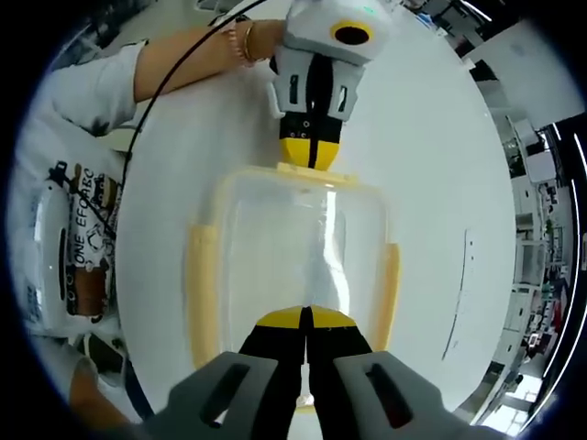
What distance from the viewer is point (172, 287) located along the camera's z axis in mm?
168

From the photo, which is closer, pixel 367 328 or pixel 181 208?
pixel 181 208

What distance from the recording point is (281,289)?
200 mm

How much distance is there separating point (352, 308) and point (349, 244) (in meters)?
0.08

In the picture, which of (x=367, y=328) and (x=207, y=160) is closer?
(x=207, y=160)

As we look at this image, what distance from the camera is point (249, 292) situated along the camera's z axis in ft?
0.62

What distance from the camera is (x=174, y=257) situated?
17.2cm

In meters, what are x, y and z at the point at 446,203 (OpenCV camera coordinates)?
(0.262, -0.037, 0.286)

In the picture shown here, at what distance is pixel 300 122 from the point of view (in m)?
0.14

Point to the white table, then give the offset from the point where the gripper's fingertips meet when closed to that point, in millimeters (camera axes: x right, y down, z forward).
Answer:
[440, 156], offset (259, -188, 169)

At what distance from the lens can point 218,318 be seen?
178 millimetres

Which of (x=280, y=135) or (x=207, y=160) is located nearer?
(x=280, y=135)

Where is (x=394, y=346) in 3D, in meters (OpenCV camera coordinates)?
(0.142, 0.194, 0.233)

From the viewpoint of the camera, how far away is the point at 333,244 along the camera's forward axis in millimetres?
220

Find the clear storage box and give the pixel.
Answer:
[298, 248]

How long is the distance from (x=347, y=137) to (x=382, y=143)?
62 mm

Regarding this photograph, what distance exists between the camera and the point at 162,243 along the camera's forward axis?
0.555 feet

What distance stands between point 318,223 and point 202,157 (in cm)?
15.4

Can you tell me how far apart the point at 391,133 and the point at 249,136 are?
0.707 feet
